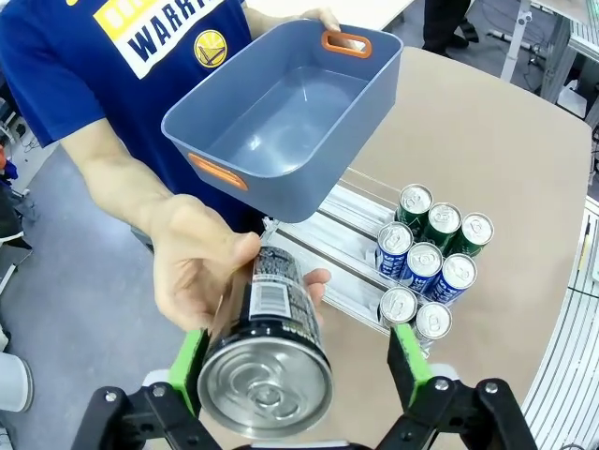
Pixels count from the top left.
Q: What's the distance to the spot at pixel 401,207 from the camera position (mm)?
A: 500
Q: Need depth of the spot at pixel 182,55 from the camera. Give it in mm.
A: 429
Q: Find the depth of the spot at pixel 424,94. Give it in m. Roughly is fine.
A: 0.76
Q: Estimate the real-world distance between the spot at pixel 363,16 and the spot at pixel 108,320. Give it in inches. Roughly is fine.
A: 74
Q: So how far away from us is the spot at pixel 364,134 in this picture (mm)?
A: 375
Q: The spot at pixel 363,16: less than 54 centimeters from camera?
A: no
